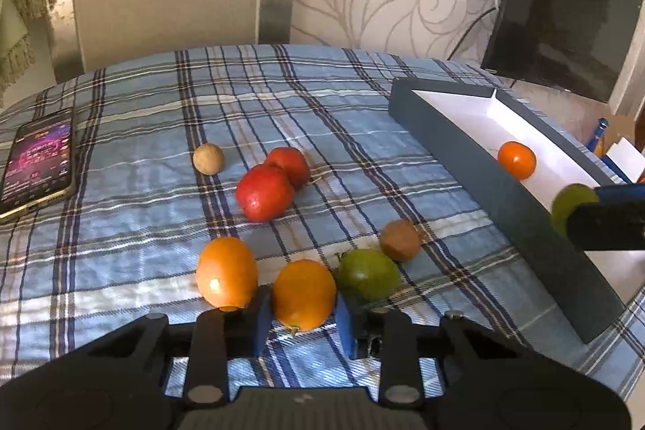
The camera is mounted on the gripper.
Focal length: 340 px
**Question:** To centre the checked cloth at x=35, y=286 by trimming the frame, which side should I trim, right or left?
**Answer:** right

**Question:** To keep a napkin apart from the small brown fruit at x=209, y=159, which side of the photo, left or right, should it be placed on?
**Answer:** right

**Question:** If this photo were flipped vertically, top to bottom, would the green fruit at x=366, y=272 be on the left or right side of the phone?
**Answer:** right

**Question:** Asked to hand over the right-hand one of the two as seen in the picture, which would you give, the small brown fruit at x=209, y=159 or the phone?
**Answer:** the small brown fruit

